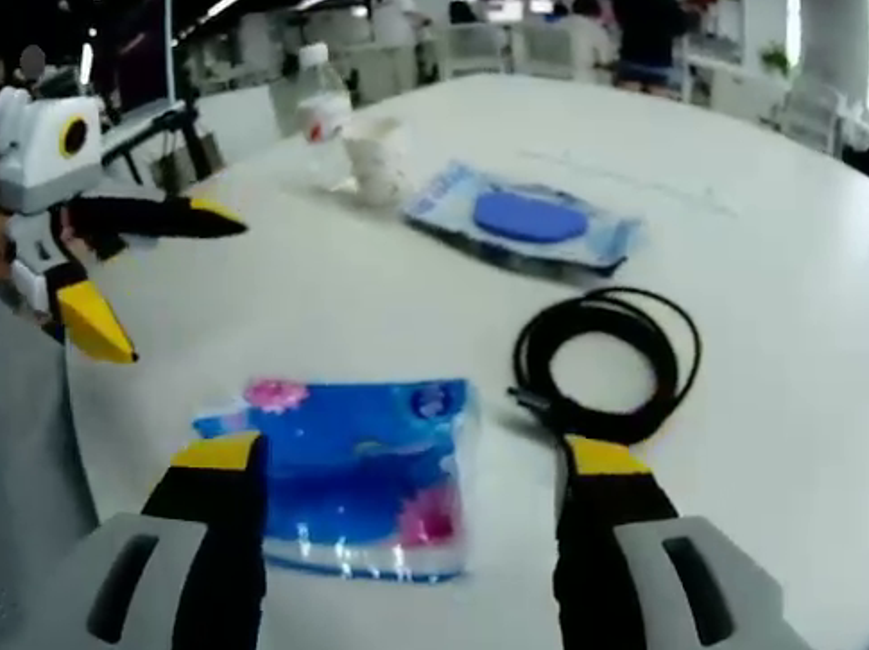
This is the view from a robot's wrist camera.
Could you tell me whether the cup would fit into a gap 8.8 cm wide? Reply YES or NO.
=> YES.
The cup @ (375, 145) is how far from the bottle @ (323, 95)? Round it.
=> 10 cm.
